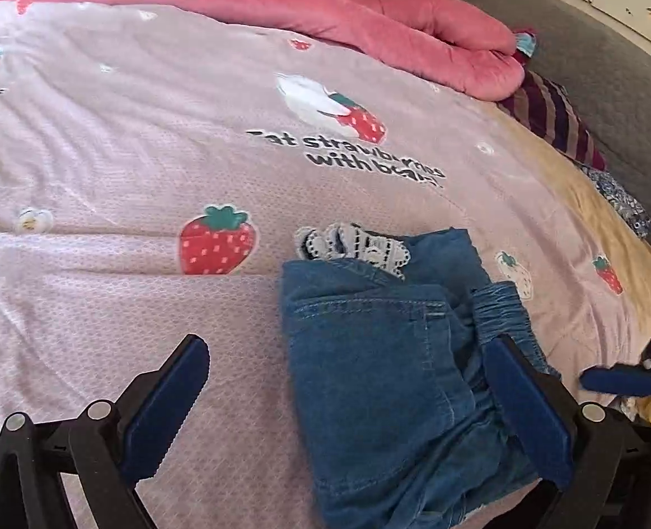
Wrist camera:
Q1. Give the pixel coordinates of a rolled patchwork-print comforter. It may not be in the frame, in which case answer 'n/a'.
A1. n/a

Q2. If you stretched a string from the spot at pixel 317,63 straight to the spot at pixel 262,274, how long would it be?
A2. It comes to 16.7 inches.

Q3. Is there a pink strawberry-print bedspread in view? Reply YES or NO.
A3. YES

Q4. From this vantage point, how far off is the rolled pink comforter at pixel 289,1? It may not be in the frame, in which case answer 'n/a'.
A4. Close to 20.8 inches.

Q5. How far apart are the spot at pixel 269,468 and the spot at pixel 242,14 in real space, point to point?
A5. 27.1 inches

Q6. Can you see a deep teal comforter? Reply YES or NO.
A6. NO

